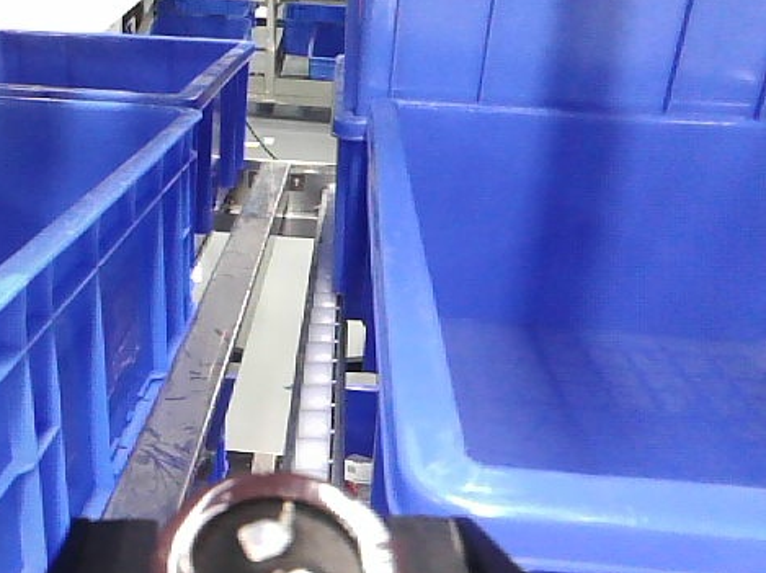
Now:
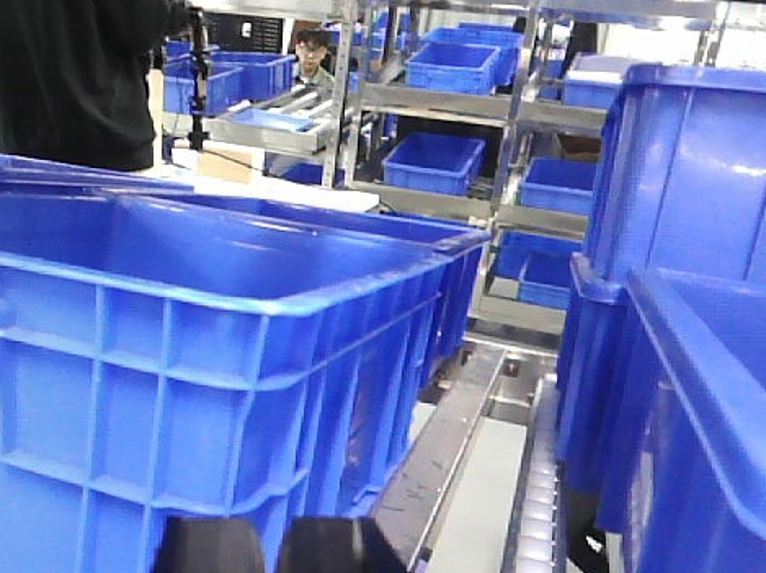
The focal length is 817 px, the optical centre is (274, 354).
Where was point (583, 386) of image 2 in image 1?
[347, 227]
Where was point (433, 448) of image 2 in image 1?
[216, 313]
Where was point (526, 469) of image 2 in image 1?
[310, 303]
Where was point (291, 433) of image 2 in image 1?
[25, 409]
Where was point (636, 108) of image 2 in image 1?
out of view
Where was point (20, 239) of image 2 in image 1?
out of view
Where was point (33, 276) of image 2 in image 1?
out of view
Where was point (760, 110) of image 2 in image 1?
out of view
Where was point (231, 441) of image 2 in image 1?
out of view
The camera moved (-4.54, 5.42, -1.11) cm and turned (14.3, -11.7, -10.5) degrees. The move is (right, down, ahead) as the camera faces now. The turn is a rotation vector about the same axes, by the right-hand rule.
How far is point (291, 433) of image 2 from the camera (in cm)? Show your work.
Match in image 1: (25, 409)
Lens distortion: small
Corrected for the turn = (25, 409) rotated by (-14.3, 11.7, 10.5) degrees = (168, 582)
Parallax in y = 582 - 433 = 149 px
Pixels from centre = 582 - 354 = 228 px
Depth = (focal length × move down - pixels from centre × move ahead) / parallax = (817 × 5.42 - 228 × (-1.11)) / 149 = (4428.14 - (-253.08)) / 149 = 4681.22 / 149 = 31.4 cm
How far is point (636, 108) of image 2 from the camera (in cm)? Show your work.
Match in image 1: out of view, so can't triangulate
Estimated depth ≈ 58.9 cm
